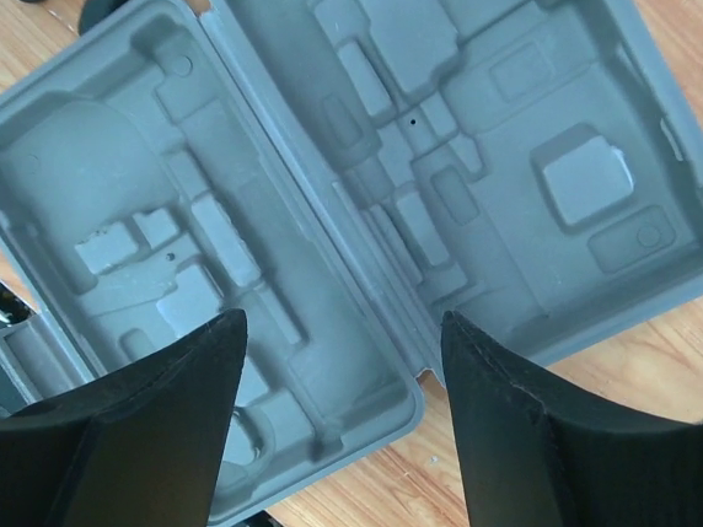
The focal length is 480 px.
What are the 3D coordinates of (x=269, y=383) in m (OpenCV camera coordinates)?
(-0.038, 0.056, 0.224)

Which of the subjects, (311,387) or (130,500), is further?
(311,387)

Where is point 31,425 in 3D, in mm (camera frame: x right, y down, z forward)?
(-41, 21, 62)

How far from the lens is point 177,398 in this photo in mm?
97

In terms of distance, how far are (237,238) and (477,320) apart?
109 mm

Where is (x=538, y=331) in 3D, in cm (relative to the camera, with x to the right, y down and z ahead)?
(7.8, 2.8, 19.6)

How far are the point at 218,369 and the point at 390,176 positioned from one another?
108 mm

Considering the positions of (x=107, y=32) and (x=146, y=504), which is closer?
(x=146, y=504)

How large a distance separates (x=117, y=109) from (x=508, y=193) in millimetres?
175

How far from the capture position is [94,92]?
207 mm

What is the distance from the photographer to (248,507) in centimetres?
21.1

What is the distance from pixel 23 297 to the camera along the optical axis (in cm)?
23.4

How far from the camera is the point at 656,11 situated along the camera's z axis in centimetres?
18.3

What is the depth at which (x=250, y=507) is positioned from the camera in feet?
0.691

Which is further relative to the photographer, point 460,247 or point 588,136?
point 460,247

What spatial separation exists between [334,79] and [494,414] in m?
0.148

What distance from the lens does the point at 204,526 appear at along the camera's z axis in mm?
114

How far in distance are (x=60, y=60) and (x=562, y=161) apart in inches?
7.97

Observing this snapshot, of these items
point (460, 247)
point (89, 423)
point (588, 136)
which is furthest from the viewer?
point (460, 247)

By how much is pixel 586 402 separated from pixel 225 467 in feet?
0.639

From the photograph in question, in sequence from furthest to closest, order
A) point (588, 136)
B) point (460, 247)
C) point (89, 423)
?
point (460, 247) → point (588, 136) → point (89, 423)

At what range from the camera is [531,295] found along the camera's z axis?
0.669 feet

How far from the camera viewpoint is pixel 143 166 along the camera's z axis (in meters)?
0.216
